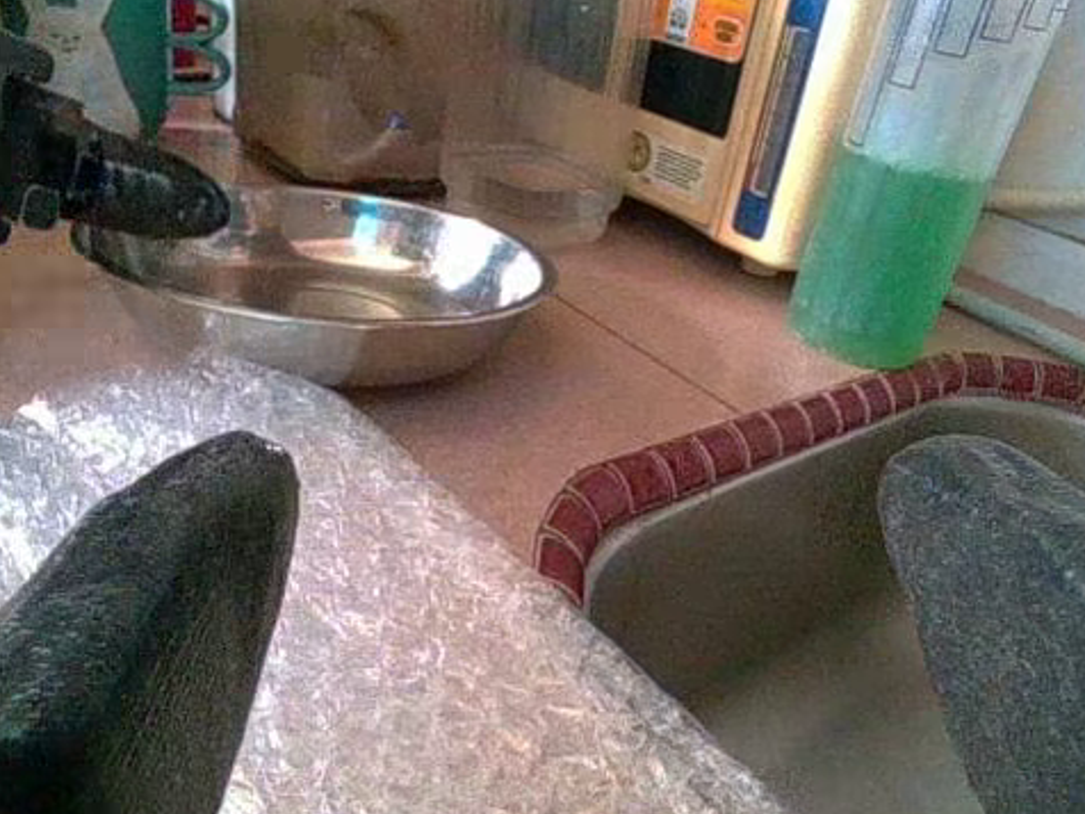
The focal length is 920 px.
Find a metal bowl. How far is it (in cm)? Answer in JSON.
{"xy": [331, 288], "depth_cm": 36.0}
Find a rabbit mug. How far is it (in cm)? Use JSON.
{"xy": [99, 5], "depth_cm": 43.0}
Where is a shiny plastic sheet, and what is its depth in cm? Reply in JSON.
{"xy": [468, 796], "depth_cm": 15.4}
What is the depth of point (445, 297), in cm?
36.3
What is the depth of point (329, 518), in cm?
21.2
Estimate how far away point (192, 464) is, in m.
0.086
